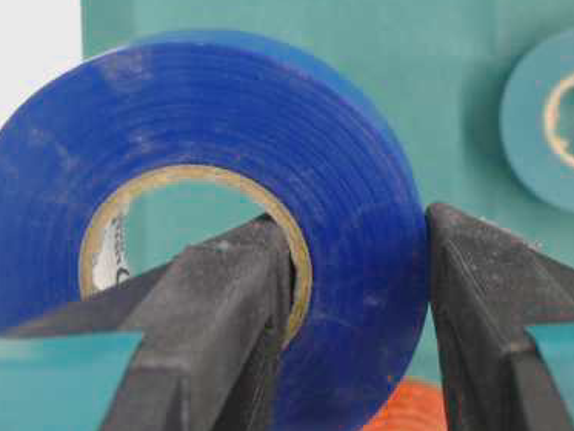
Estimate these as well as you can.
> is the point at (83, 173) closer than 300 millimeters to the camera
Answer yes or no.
Yes.
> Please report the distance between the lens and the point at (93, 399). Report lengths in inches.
4 inches.
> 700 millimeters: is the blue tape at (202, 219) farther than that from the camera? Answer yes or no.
No.
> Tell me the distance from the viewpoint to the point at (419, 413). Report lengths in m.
0.37 meters.
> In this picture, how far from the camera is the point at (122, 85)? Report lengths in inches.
6 inches.
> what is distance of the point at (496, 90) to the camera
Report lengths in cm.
38 centimeters.
